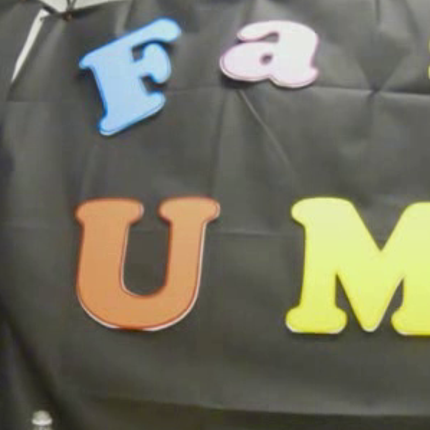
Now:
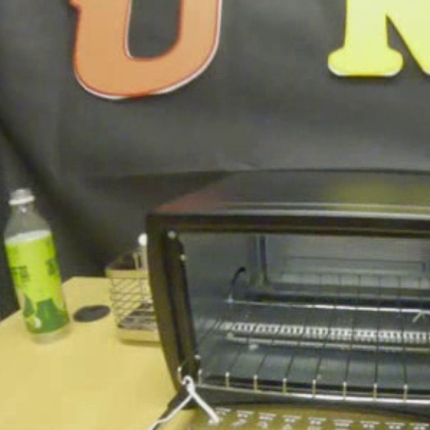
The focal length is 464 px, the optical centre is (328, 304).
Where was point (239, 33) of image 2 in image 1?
[216, 282]
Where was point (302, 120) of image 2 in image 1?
[263, 368]
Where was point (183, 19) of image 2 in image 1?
[170, 260]
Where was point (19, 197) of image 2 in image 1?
[39, 418]
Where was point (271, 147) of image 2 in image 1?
[236, 387]
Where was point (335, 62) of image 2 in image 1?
[292, 320]
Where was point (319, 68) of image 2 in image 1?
[279, 324]
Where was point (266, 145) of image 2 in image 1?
[232, 386]
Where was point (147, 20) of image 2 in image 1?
[140, 255]
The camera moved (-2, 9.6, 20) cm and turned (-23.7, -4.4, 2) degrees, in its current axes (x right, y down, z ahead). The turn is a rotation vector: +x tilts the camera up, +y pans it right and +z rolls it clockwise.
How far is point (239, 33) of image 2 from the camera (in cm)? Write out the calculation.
Same point in image 1: (216, 282)
Lens distortion: too large to triangulate
Depth ~ 58.8 cm
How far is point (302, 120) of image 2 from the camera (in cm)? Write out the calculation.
Same point in image 1: (263, 368)
Lens distortion: too large to triangulate
Depth ~ 62.8 cm
